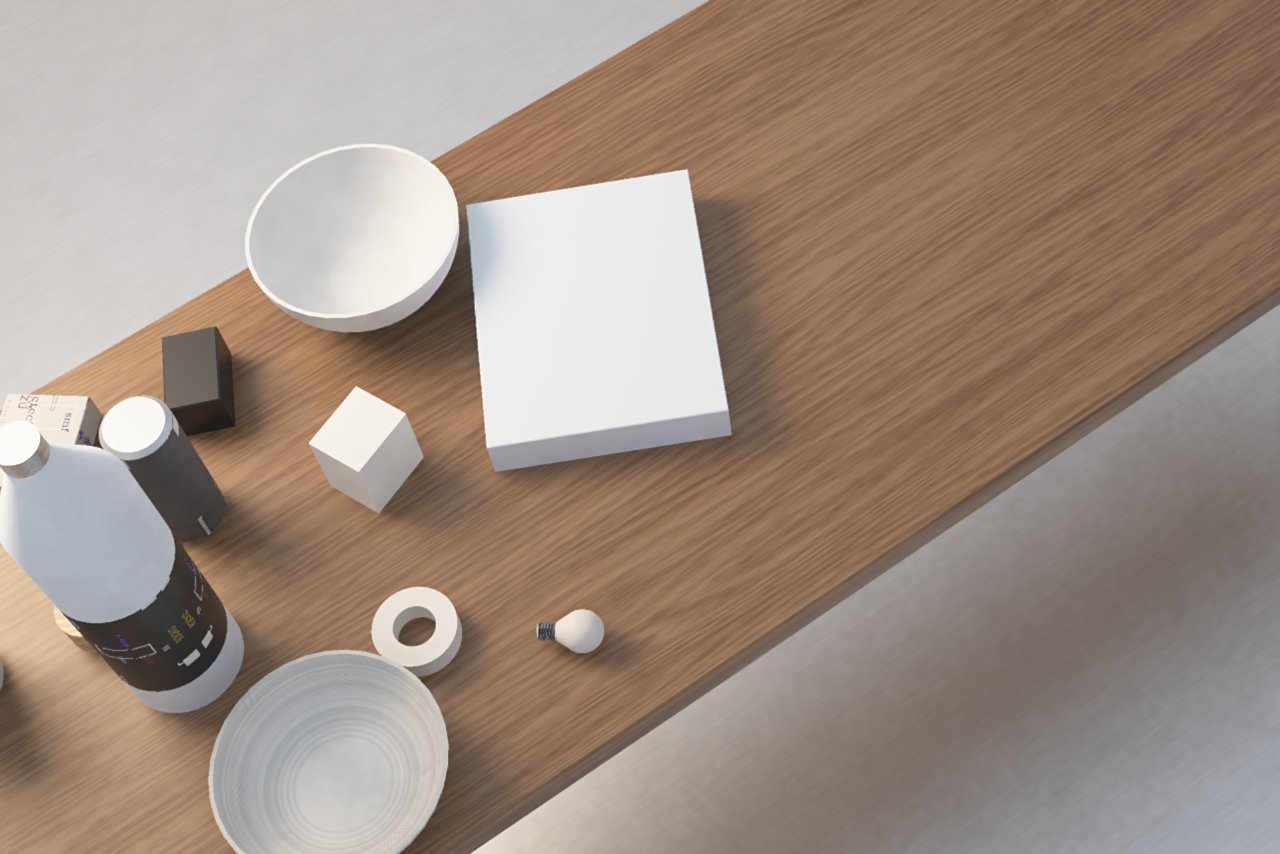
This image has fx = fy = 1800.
Please determine how far apart the surface at [73, 480] and the bottle located at [115, 570] are. -> 7 centimeters
Please report the distance between the lens and the bowl located at [354, 237]. -> 150 centimeters
Say which is nearer to the lens: the surface at [1251, 724] or the bottle located at [115, 570]. -> The bottle located at [115, 570]
